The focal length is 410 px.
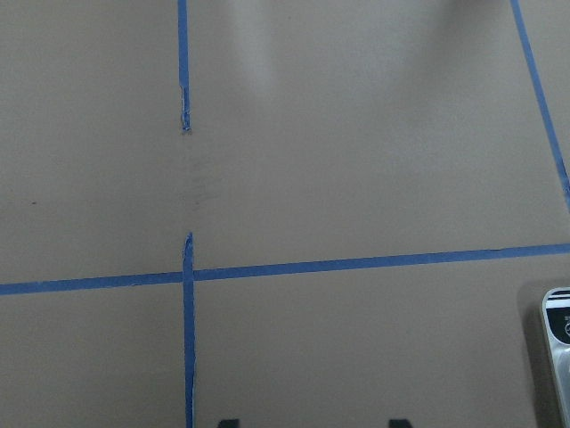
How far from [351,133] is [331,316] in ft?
0.63

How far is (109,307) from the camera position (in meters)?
0.38

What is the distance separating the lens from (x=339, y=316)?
391 mm

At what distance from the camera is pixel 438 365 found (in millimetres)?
385

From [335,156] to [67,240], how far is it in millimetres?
275

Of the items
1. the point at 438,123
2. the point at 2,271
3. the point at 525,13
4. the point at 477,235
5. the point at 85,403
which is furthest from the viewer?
the point at 525,13

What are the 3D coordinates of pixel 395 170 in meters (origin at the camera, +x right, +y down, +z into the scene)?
(0.115, -0.048, 0.433)

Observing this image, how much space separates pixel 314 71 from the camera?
457mm

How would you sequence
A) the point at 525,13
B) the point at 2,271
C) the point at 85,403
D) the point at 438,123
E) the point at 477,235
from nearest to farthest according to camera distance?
the point at 85,403 → the point at 2,271 → the point at 477,235 → the point at 438,123 → the point at 525,13

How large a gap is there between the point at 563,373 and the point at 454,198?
18.5cm

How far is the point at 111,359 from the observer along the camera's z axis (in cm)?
36.8

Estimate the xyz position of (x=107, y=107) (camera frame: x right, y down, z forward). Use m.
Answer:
(-0.185, -0.113, 0.430)

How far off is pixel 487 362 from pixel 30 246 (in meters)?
0.44

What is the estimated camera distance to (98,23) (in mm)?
455

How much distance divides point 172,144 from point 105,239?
114mm

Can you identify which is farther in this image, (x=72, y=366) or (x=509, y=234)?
(x=509, y=234)

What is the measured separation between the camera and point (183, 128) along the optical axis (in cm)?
42.9

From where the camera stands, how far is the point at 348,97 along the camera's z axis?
17.79 inches

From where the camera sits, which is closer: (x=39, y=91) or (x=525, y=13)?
(x=39, y=91)

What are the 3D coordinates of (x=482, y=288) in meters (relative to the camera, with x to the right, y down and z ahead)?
(0.193, 0.071, 0.407)

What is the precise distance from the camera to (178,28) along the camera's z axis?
18.09 inches

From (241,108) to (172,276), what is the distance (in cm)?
18.8

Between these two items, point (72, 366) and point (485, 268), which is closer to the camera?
point (72, 366)
